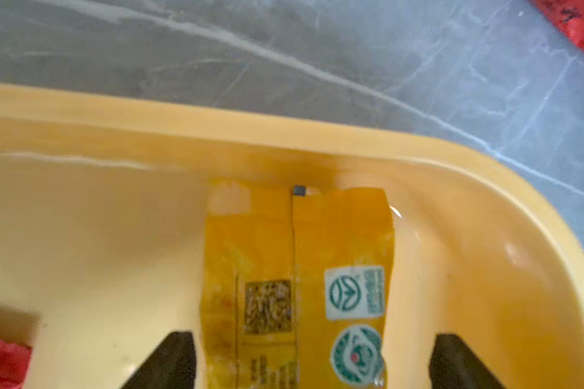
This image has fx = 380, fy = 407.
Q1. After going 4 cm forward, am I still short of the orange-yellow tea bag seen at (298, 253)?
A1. no

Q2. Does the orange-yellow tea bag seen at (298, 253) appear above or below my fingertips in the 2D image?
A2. The orange-yellow tea bag seen at (298, 253) appears above the fingertips in the 2D image.

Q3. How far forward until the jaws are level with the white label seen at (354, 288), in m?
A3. 0.012 m ahead.

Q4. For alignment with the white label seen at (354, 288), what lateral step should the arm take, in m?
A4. Around 0.013 m to the right.

